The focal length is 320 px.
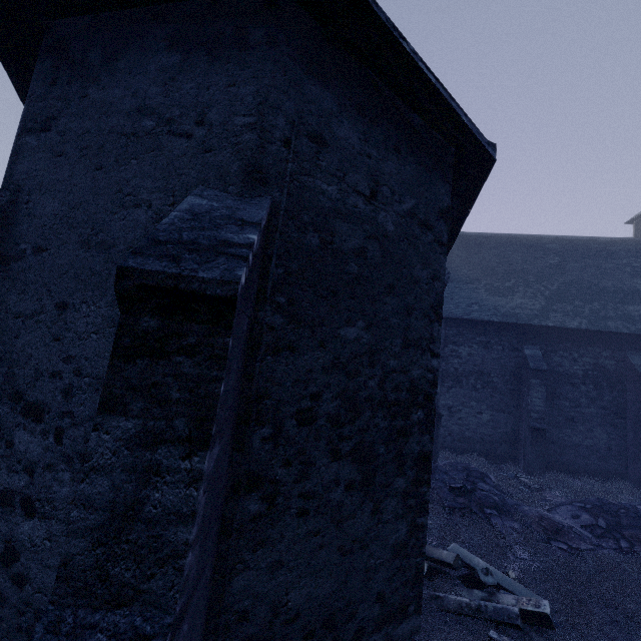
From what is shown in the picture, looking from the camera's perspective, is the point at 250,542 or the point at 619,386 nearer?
the point at 250,542

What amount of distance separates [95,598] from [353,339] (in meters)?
2.81

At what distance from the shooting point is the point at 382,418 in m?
3.91

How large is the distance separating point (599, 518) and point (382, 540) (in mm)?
9394

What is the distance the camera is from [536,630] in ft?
15.7

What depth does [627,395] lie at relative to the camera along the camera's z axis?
14.5 m

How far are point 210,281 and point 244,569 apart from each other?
8.43 feet

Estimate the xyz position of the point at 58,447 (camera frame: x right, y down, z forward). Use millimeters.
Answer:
(-2348, 1136, 2873)

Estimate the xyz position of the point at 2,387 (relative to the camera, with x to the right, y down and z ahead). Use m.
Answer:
(-3.09, 0.65, 3.11)

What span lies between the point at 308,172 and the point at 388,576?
4758 mm

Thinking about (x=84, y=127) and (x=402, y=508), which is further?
(x=402, y=508)

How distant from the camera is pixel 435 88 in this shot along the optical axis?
3.82 metres

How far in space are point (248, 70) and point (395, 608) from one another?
6.23 metres

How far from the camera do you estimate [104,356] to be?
2.93m

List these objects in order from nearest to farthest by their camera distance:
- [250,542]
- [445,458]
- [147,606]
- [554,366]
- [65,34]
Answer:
[147,606]
[250,542]
[65,34]
[445,458]
[554,366]

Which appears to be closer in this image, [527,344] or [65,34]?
[65,34]

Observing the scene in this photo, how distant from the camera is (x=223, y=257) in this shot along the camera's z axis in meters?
2.02

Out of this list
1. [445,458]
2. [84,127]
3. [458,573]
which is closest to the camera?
[84,127]

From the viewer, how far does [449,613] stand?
15.9 ft

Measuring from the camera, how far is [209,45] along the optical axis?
330cm

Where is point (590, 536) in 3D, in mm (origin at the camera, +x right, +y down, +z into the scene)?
(7014, 5608, 8328)

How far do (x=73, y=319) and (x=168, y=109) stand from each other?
230 centimetres

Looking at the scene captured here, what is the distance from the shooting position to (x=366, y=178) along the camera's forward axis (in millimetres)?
3896
